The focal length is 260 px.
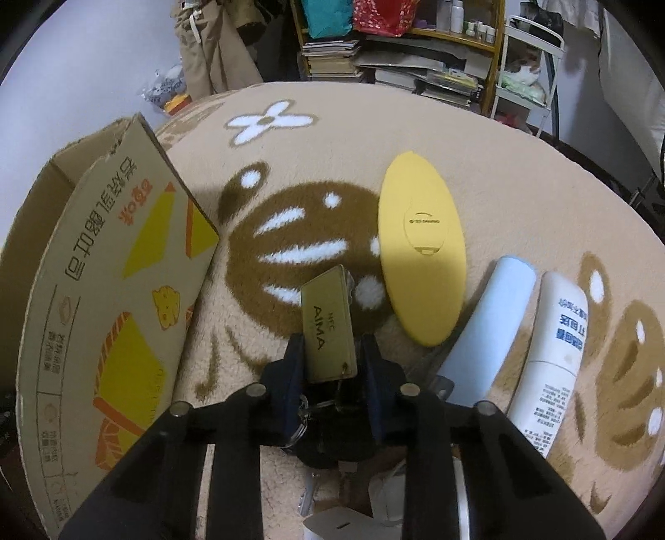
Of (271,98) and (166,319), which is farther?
(271,98)

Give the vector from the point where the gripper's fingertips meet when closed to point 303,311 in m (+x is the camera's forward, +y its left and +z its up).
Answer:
(-0.003, 0.015, 0.019)

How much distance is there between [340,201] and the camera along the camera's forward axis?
17.1 centimetres

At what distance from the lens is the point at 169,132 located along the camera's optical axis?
1.031 ft

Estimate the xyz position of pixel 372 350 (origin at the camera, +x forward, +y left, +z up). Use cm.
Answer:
(10.3, -1.7, -3.1)

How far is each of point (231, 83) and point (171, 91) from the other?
26.0cm

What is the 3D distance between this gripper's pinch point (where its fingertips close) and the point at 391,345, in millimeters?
31

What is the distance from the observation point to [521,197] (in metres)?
0.162

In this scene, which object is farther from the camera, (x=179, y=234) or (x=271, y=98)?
(x=271, y=98)

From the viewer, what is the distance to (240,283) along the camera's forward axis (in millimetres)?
156

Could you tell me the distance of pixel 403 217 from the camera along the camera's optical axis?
15.6 centimetres

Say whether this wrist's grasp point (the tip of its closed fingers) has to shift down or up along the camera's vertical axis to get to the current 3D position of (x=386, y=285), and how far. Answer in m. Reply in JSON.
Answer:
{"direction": "up", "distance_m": 0.031}

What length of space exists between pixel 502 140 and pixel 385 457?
0.972 feet

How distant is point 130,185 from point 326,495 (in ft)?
0.591

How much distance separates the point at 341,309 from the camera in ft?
0.365

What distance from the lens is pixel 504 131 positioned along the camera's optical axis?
20.7cm

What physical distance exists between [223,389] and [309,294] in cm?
7.6

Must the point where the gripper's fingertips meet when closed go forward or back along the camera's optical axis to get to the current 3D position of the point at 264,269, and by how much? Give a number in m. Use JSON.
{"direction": "forward", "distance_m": 0.027}

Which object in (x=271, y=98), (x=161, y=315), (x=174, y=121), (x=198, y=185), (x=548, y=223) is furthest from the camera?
(x=174, y=121)

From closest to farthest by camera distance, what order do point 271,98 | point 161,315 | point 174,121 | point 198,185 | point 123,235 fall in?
point 123,235 < point 161,315 < point 198,185 < point 271,98 < point 174,121

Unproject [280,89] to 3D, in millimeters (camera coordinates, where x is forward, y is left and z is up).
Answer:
(292, 72, 268)

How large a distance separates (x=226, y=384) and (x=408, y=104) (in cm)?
31.5

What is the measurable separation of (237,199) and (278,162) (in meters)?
0.048

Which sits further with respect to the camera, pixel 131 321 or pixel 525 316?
pixel 525 316

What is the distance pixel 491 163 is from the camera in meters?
0.180

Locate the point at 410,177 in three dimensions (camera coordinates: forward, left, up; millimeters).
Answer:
(172, -58, 72)

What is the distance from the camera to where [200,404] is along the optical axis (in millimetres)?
127
